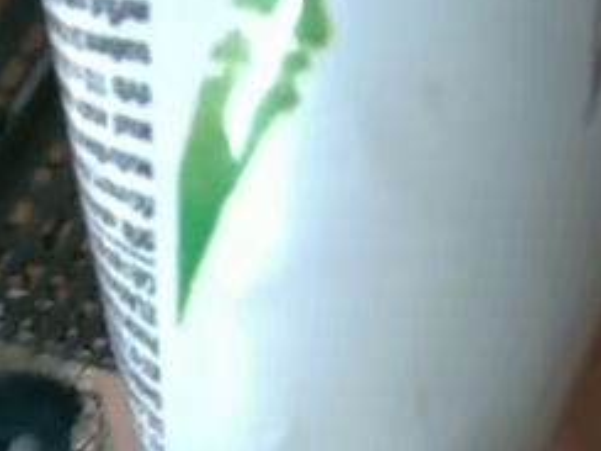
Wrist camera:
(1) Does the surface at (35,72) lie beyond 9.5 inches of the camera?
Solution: yes
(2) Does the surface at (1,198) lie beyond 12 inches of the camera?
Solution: yes
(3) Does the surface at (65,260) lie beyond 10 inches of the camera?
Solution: yes
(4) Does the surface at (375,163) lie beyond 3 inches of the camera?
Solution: no
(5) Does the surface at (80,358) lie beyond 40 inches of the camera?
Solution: no
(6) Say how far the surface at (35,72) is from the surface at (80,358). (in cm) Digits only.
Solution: 21.3
